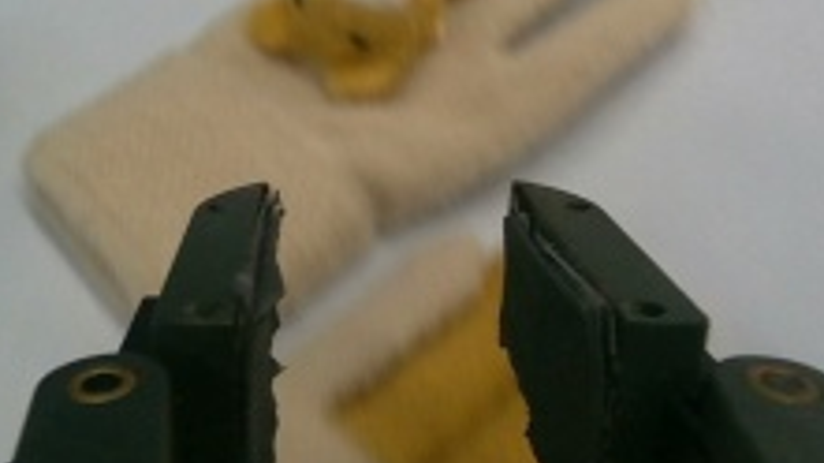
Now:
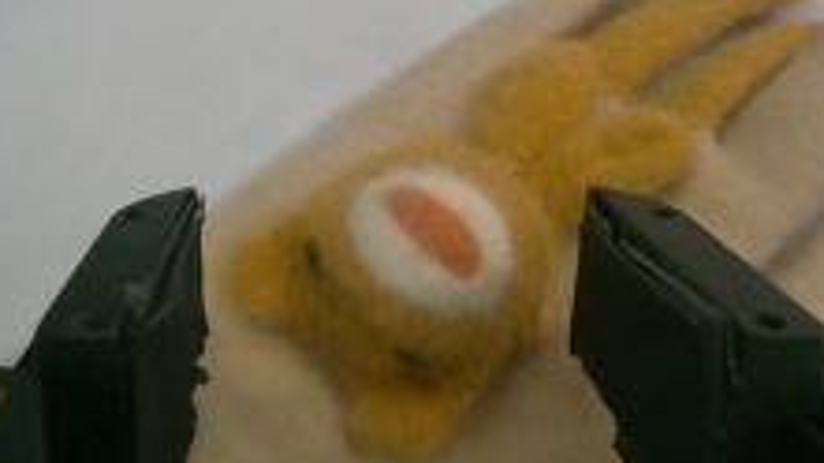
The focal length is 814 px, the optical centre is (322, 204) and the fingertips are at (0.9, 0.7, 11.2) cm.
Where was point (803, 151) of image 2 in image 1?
out of view
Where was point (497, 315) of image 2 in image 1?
[406, 10]
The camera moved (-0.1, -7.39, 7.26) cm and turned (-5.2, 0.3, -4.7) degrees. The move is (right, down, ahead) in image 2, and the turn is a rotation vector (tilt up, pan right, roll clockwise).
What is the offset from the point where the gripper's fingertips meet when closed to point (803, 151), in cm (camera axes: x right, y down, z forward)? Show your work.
Same point in image 1: out of view, so can't triangulate
Depth by eye ~ 12.1 cm
Right of the camera = (x - centre x) * depth / focal length = (803 - 322) * 12.1 / 814 = 7.1 cm
Down from the camera = (y - centre y) * depth / focal length = (151 - 204) * 12.1 / 814 = -0.8 cm
Offset = (right, down, depth) - fingertips = (7.1, -0.8, 12.1) - (0.9, 0.7, 11.2) = (6.2, -1.5, 0.9) cm
Would closing now pinch that exact spot? no
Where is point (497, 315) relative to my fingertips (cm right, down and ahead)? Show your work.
Same point in image 1: (406, 10)
Lens distortion: small
With the camera's turn undone = (406, 10) rotated by (5.2, -0.3, 4.7) degrees = (423, -62)
Shift in y = -62 - 315 = -377 px
Pixels from centre = -62 - 204 = -266 px
Depth = (focal length * move down - pixels from centre * move ahead) / shift = (814 * (-7.39) - (-266) * 7.26) / (-377) = (-6015.46 - (-1931.16)) / (-377) = -4084.3 / (-377) = 10.8 cm
Right of the camera = (x - centre x) * depth / focal length = (497 - 322) * 10.8 / 814 = 2.3 cm
Down from the camera = (y - centre y) * depth / focal length = (315 - 204) * 10.8 / 814 = 1.5 cm
Offset = (right, down, depth) - fingertips = (2.3, 1.5, 10.8) - (0.9, 0.7, 11.2) = (1.4, 0.8, -0.4) cm
Would closing now pinch that exact spot? yes
